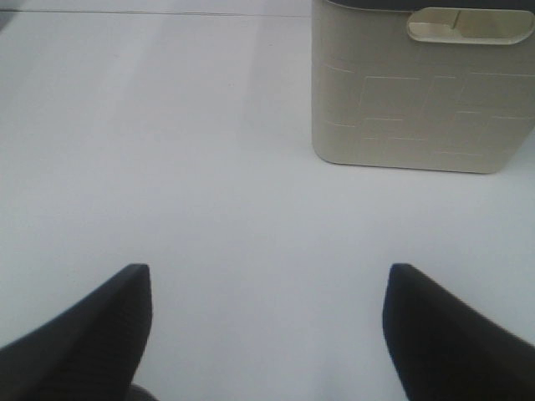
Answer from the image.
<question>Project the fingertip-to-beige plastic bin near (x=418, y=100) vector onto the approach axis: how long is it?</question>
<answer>approx. 28.9 cm</answer>
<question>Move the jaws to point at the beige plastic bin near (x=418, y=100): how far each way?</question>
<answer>right 14.6 cm, up 0.7 cm</answer>
